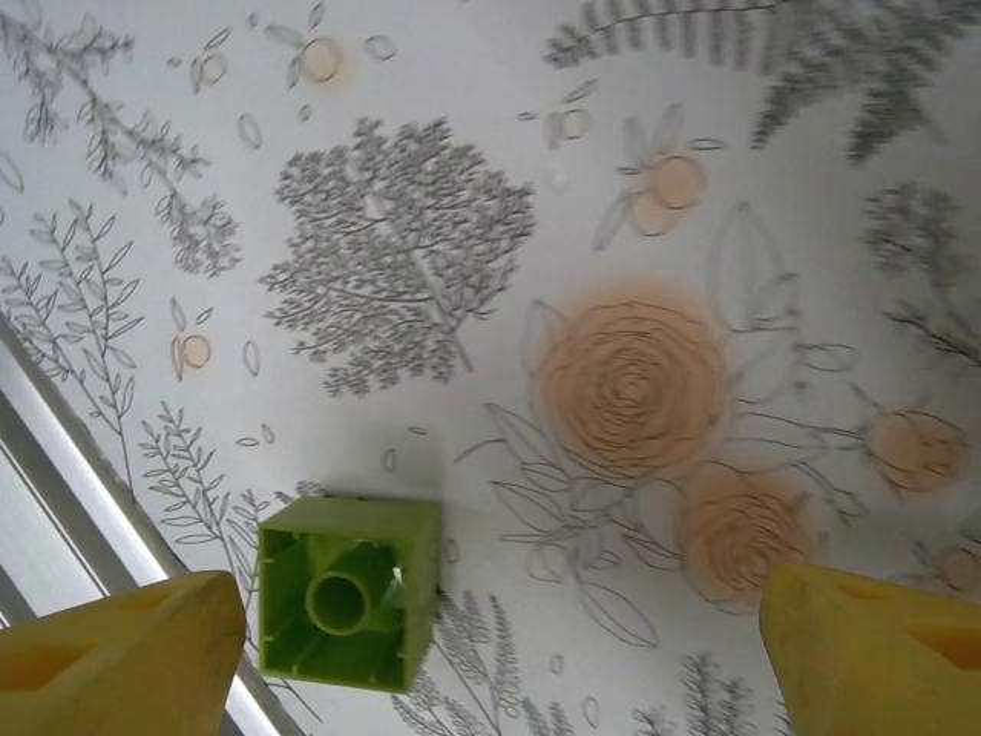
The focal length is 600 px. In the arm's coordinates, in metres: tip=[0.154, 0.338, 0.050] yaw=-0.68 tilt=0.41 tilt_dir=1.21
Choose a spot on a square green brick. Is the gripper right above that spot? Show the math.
Square green brick: at (348, 591)
Where the gripper would land: (524, 520)
Offset right in the picture ≈ -0.036 m
Offset up in the picture ≈ -0.013 m
Picture right, in the arm's axes = (cos(yaw), sin(yaw)) = (cos(-0.68), sin(-0.68)) = (0.778, -0.629)
Picture up, in the arm's axes = (-sin(yaw), cos(yaw)) = (0.629, 0.778)
Move = offset right × picture right + offset up × picture up = -0.036 × (0.778, -0.629) + (-0.013) × (0.629, 0.778) = (-0.036, 0.013) m
New position = tip + move = (0.154, 0.338) + (-0.036, 0.013) = (0.118, 0.351) m
Length of the move = √((-0.036)² + 0.013²) = 0.038 m
Lined up (within 0.02 m)? 0.038 ≥ 0.02, so no
